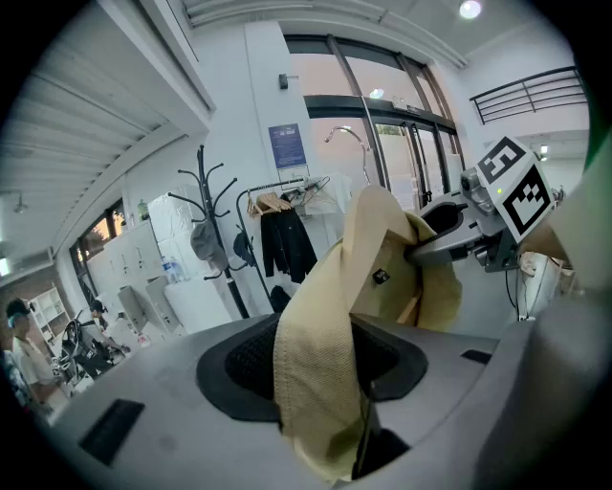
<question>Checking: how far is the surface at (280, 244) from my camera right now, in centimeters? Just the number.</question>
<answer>126.9</answer>
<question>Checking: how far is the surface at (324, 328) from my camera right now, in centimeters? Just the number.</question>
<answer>6.9</answer>
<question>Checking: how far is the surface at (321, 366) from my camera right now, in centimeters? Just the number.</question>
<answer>5.9</answer>
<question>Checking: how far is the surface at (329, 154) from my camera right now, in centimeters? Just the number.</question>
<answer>164.0</answer>
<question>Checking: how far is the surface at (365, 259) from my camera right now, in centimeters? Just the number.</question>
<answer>10.2</answer>
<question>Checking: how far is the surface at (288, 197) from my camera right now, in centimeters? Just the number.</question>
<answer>119.3</answer>
